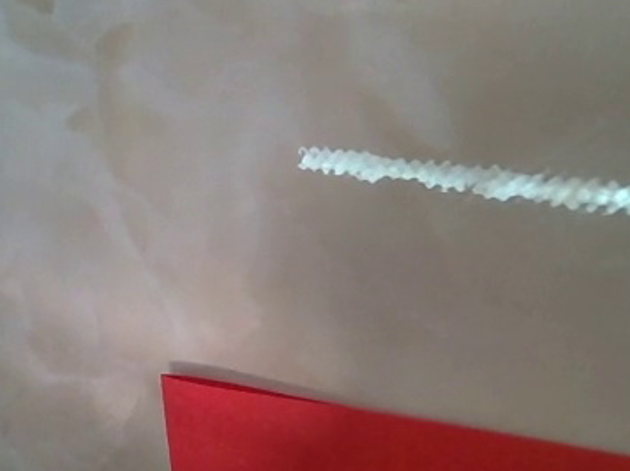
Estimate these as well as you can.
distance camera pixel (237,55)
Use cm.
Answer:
About 9cm from the camera.
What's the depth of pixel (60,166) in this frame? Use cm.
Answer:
Close to 11cm.
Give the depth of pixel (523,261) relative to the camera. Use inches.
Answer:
Roughly 3in.
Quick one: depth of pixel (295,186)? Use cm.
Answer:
The camera is 9cm from pixel (295,186).
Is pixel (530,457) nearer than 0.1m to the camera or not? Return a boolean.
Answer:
true
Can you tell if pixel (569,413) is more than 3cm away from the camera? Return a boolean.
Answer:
true
